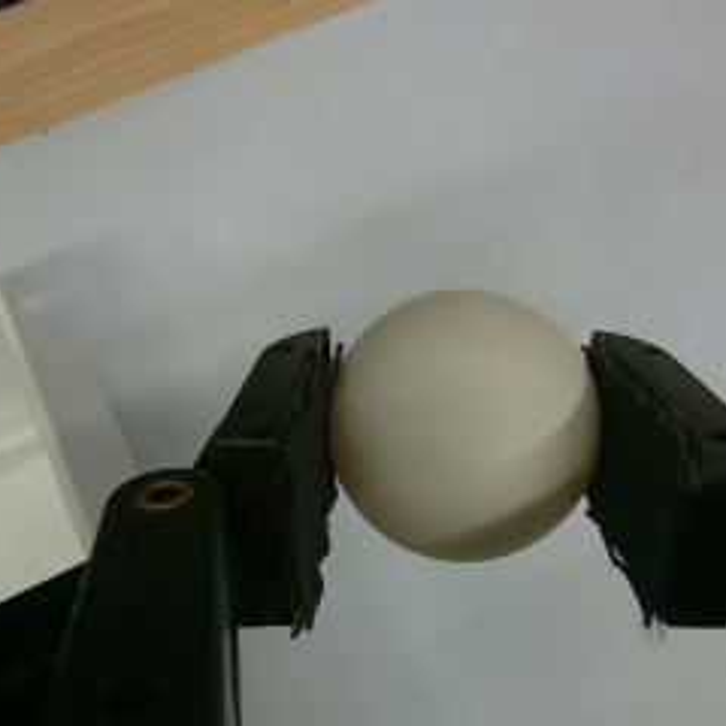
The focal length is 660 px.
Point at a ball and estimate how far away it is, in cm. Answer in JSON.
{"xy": [464, 415], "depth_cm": 8.3}
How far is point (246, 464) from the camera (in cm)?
7.3
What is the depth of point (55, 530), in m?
0.23
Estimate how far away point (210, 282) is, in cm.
27.1
